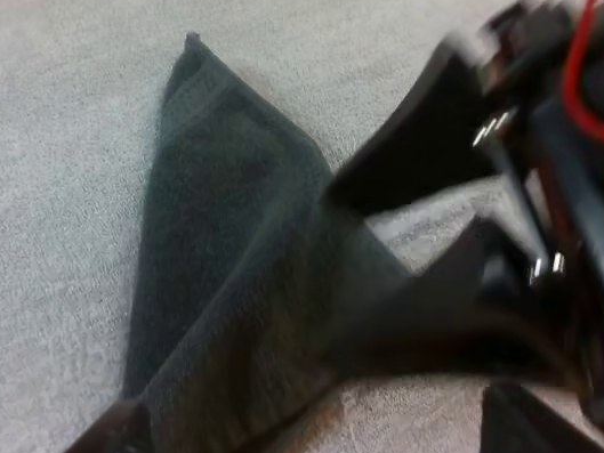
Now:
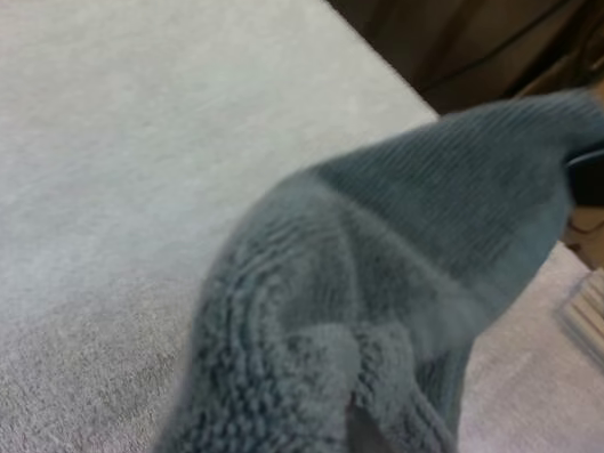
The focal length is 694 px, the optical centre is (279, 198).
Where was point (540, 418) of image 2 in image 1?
out of view
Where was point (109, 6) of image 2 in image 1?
out of view
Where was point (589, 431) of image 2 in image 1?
out of view
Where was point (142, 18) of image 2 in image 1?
out of view
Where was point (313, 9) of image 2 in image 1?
out of view
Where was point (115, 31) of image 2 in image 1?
out of view
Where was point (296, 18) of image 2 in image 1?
out of view
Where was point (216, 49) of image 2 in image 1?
out of view
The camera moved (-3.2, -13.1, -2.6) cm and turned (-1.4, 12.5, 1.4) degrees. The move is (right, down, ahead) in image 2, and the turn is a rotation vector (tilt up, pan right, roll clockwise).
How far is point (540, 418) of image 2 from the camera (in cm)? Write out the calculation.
Match in image 1: out of view, so can't triangulate
Depth ≈ 47.6 cm
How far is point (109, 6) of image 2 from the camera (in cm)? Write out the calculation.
Match in image 1: out of view, so can't triangulate
Depth ≈ 53.1 cm
